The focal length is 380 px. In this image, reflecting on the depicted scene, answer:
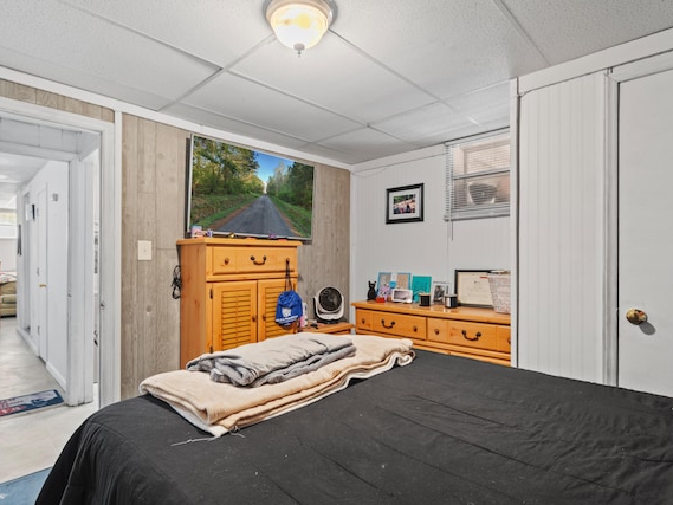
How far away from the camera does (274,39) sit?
1.95m

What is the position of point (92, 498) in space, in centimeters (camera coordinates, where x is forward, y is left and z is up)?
(102, 66, -67)

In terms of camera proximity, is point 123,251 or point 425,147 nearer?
point 123,251

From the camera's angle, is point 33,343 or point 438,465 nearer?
point 438,465

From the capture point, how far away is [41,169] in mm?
4671

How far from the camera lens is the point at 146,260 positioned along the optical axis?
279 cm

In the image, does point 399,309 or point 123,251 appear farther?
point 399,309

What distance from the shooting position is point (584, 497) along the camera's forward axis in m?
0.78

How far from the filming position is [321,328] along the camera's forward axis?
3.67 meters

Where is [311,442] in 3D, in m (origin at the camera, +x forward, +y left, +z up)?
(0.96, 0.06, -0.48)

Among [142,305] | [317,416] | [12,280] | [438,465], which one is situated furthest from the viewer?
[12,280]

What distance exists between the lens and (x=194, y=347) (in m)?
2.80

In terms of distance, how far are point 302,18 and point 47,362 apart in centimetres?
451

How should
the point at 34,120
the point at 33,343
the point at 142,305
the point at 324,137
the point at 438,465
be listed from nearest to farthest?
the point at 438,465, the point at 34,120, the point at 142,305, the point at 324,137, the point at 33,343

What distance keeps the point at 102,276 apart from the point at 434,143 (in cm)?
306

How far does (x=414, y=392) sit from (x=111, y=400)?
7.45ft

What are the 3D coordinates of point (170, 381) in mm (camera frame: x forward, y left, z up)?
(1228, 539, -419)

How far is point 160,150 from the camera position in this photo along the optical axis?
2.88 m

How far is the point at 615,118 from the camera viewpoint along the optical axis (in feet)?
6.92

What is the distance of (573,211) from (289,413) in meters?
1.99

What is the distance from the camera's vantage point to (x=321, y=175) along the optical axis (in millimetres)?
4181

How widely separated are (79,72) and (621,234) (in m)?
3.22

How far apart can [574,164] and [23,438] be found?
13.0 ft
